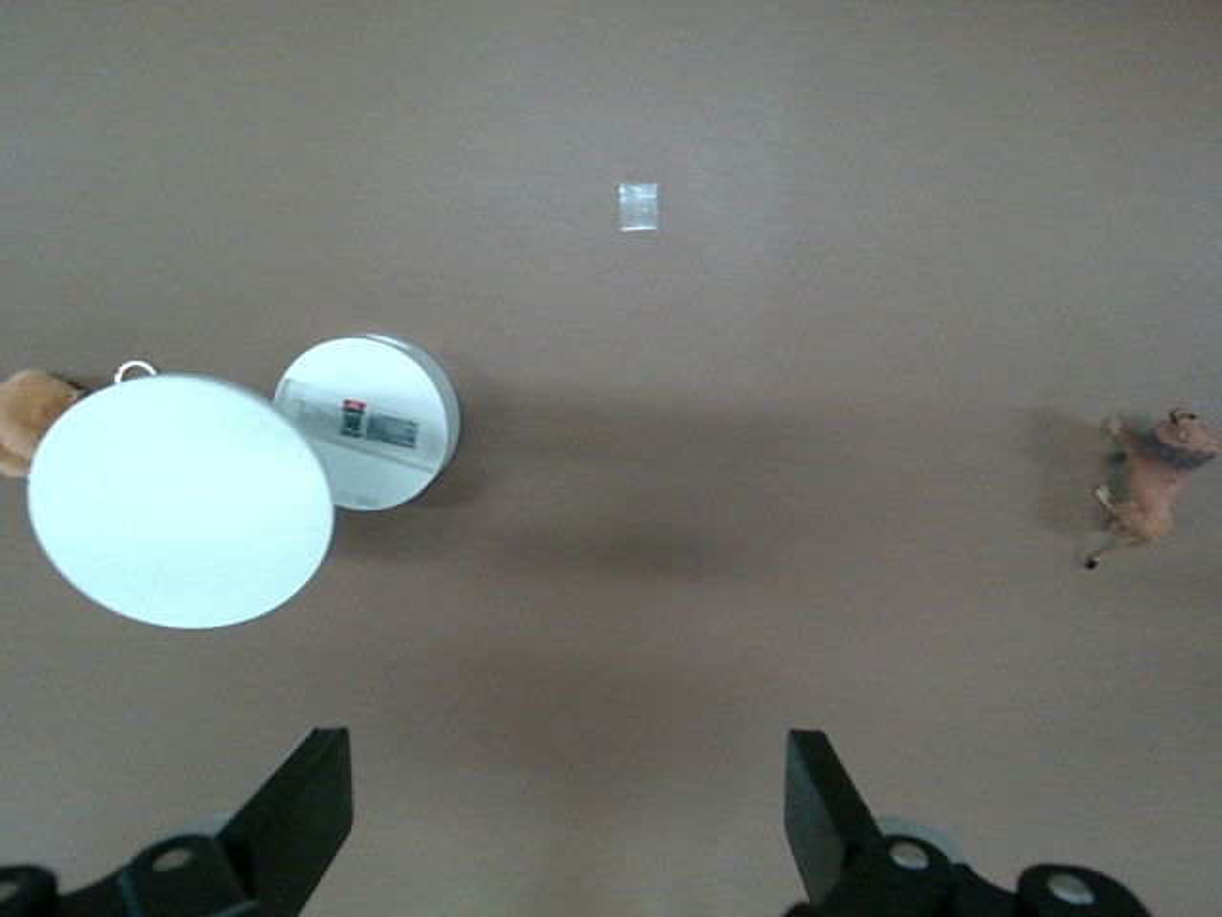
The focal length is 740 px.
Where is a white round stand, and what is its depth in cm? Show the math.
Pixel: (371, 400)
Endpoints: (331, 341), (421, 490)
Size in pixels = √((421 - 331)² + (490 - 341)²) = 174 px
Physical size ≈ 11.3 cm
Distance = focal length · physical size / size in pixels = 740 · 11.3 / 174 = 48.1 cm
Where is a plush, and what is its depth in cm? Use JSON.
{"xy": [35, 400], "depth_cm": 48.9}
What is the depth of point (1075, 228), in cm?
48.7
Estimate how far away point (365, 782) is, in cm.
60.4
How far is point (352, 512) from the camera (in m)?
0.544
